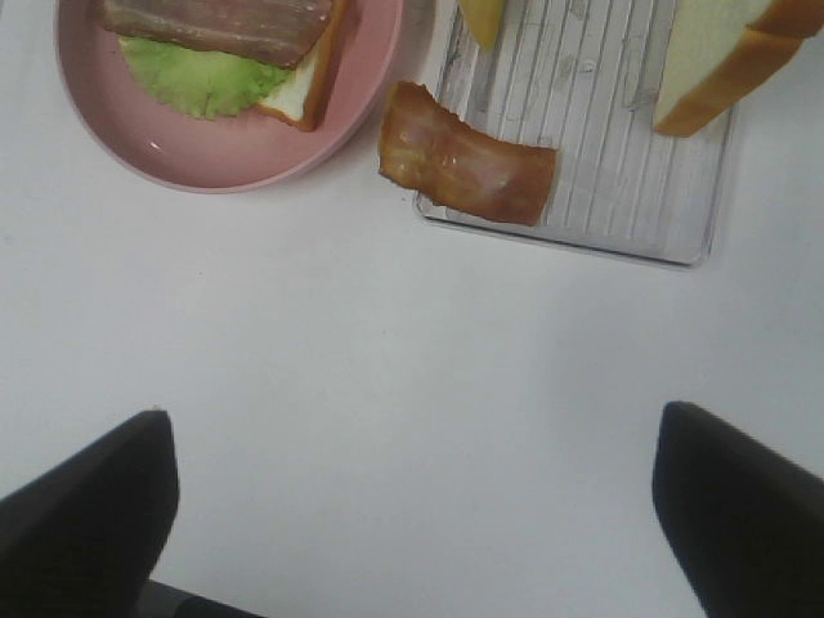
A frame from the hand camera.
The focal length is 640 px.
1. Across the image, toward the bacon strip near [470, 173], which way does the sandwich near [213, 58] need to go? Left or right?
right
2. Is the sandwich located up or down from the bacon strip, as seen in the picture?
up
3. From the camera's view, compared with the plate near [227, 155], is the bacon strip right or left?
right
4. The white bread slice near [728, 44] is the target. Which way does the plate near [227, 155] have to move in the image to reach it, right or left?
right
